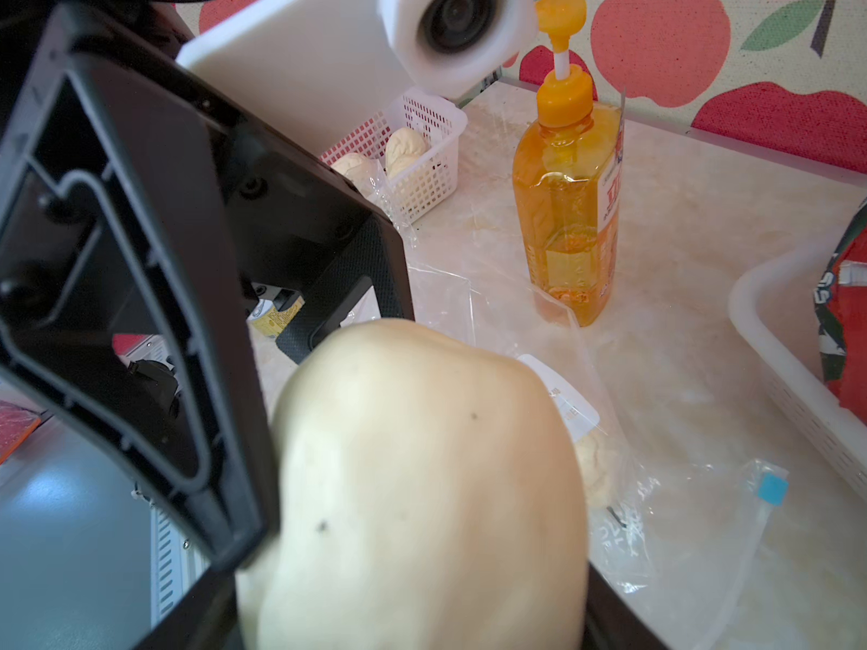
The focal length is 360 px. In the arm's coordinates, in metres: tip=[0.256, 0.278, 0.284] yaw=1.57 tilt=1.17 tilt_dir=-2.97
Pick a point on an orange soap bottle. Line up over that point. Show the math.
Orange soap bottle: pixel (567, 208)
Spot straight below the gripper: (519, 593)
Gap right in the picture: about 0.096 m
Gap up in the picture: about 0.211 m
Picture right, in the arm's axes = (cos(yaw), sin(yaw)) = (cos(1.57), sin(1.57)) = (0.001, 1.000)
Picture up, in the arm's axes = (-sin(yaw), cos(yaw)) = (-1.000, 0.001)
Move = gap right * picture right + gap up * picture up = 0.096 * (0.001, 1.000) + 0.211 * (-1.000, 0.001) = (-0.211, 0.096) m
Target = tip + move = (0.256, 0.278) + (-0.211, 0.096) = (0.045, 0.374) m
Length of the move = sqrt((-0.211)^2 + 0.096^2) = 0.232 m
Lined up to begin with (within 0.02 m)? 0.232 >= 0.02, so no
